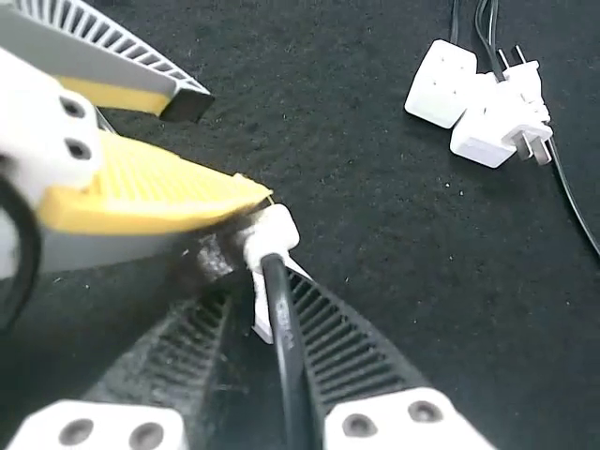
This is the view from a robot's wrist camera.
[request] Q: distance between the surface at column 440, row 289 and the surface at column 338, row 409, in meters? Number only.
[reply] 0.145
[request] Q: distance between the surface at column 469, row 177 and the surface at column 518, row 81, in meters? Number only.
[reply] 0.073
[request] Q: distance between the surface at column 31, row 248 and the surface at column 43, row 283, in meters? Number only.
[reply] 0.125
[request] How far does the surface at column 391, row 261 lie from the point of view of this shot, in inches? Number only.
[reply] 8.2
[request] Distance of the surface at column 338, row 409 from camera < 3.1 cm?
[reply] No
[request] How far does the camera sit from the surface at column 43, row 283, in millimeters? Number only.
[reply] 181
